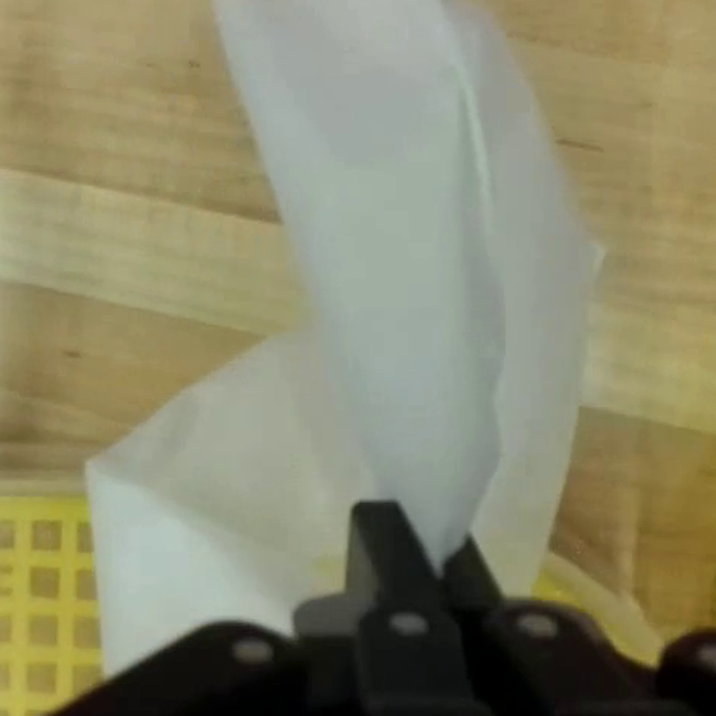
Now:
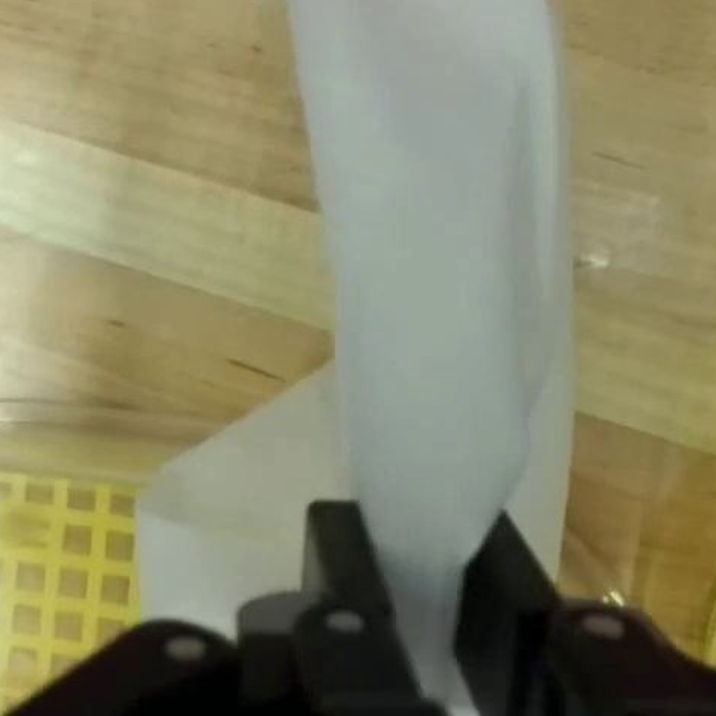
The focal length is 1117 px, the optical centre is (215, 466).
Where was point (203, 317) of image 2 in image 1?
[161, 339]
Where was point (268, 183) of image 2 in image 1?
[217, 197]
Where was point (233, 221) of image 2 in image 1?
[184, 238]
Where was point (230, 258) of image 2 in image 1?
[184, 276]
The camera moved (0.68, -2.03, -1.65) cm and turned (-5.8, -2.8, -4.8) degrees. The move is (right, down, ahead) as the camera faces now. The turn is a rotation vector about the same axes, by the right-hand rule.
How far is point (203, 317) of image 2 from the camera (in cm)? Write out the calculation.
In image 1: (161, 339)
Lens distortion: small
Corrected for the turn = (161, 339) rotated by (5.8, 2.8, 4.8) degrees = (231, 221)
Disparity in y = 221 - 317 = -96 px
Pixels from centre = 221 - 466 = -245 px
Depth = (focal length * move down - pixels from centre * move ahead) / disparity = (1117 * (-2.03) - (-245) * (-1.65)) / (-96) = (-2267.51 - 404.25) / (-96) = -2671.76 / (-96) = 27.8 cm
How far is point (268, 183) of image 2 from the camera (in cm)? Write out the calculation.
In image 1: (217, 197)
Lens distortion: small
Corrected for the turn = (217, 197) rotated by (5.8, 2.8, 4.8) degrees = (301, 77)
Disparity in y = 77 - 183 = -106 px
Pixels from centre = 77 - 466 = -389 px
Depth = (focal length * move down - pixels from centre * move ahead) / disparity = (1117 * (-2.03) - (-389) * (-1.65)) / (-106) = (-2267.51 - 641.85) / (-106) = -2909.36 / (-106) = 27.4 cm
